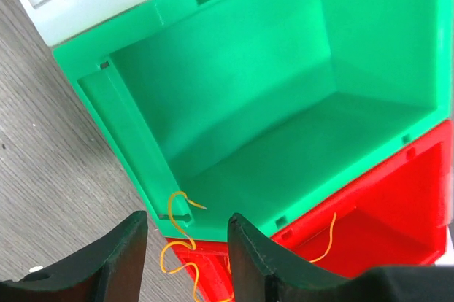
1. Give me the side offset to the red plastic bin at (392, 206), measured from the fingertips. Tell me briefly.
Just about 167 mm right.
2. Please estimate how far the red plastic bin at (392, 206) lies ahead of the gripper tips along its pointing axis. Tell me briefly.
64 mm or so.
